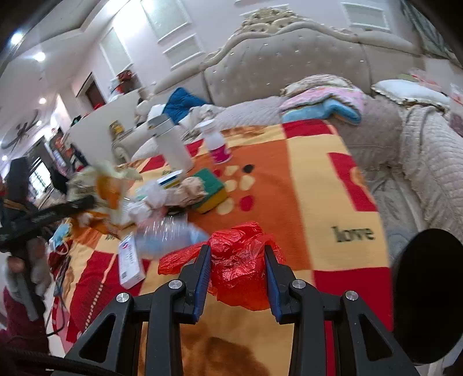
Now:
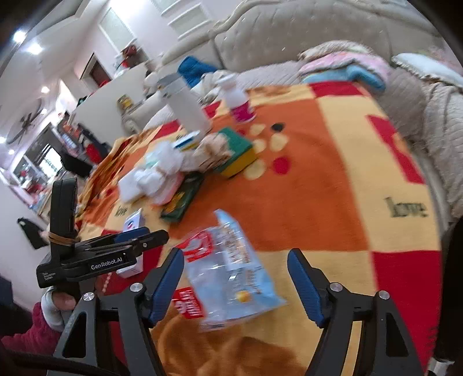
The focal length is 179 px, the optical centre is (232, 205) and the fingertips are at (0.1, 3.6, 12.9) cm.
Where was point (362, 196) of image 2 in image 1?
[310, 226]
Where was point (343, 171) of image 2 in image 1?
[296, 207]
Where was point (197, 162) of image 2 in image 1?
[178, 199]
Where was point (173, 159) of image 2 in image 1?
[159, 196]
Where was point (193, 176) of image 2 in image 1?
[175, 210]
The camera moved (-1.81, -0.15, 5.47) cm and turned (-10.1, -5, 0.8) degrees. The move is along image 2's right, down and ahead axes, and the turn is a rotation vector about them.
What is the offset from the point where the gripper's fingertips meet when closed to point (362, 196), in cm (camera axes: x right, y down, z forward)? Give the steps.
Match in image 1: (310, 226)
Lens distortion: too large to triangulate
Depth by eye ~ 15.5 cm
Right of the camera ~ 13.9 cm
Down from the camera ~ -1.0 cm
From the fingertips = (right, down, depth) - fingertips = (13.9, -1.0, 15.5) - (0.1, 3.6, 12.9) = (13.8, -4.6, 2.6) cm
Would the fingertips close on that exact spot? no
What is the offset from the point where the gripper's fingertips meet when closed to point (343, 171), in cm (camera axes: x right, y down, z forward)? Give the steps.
Match in image 1: (296, 207)
Lens distortion: too large to triangulate
Depth by eye ~ 18.0 cm
Right of the camera ~ 13.1 cm
Down from the camera ~ -4.0 cm
From the fingertips = (right, down, depth) - fingertips = (13.1, -4.0, 18.0) - (0.1, 3.6, 12.9) = (13.0, -7.6, 5.1) cm
Would the fingertips close on that exact spot? no
